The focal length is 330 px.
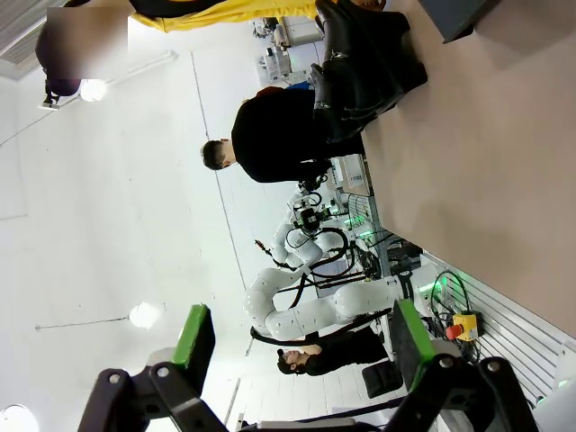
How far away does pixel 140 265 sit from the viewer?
476.0 cm

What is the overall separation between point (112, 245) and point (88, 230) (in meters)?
0.48

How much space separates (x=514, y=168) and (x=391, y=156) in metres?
0.58

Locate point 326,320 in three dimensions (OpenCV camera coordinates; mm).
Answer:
(132, 353, 1122)

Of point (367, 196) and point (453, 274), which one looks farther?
point (367, 196)

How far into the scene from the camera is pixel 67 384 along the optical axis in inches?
169.25

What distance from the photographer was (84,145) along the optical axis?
4.36 m

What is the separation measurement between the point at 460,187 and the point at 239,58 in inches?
183.23

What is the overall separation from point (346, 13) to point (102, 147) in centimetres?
494.9

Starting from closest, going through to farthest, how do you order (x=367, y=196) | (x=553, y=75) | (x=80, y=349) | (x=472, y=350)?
(x=553, y=75) → (x=472, y=350) → (x=367, y=196) → (x=80, y=349)

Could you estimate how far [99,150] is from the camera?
4.42 metres

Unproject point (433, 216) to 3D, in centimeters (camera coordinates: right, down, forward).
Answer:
(33.7, -1.2, 71.4)

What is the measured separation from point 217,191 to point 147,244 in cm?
138.3

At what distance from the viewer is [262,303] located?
1.21m

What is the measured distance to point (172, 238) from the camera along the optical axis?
4.81 meters

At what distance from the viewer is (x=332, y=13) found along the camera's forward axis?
568mm

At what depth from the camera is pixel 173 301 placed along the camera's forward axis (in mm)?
4925

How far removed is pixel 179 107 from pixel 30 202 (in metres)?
3.06

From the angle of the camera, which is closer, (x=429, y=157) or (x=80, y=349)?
(x=429, y=157)

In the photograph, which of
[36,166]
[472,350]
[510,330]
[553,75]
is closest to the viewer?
[553,75]

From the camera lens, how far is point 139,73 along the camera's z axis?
4.33 metres

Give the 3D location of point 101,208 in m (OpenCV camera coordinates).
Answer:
(-2.927, -0.205, 4.537)

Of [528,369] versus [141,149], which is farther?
[141,149]
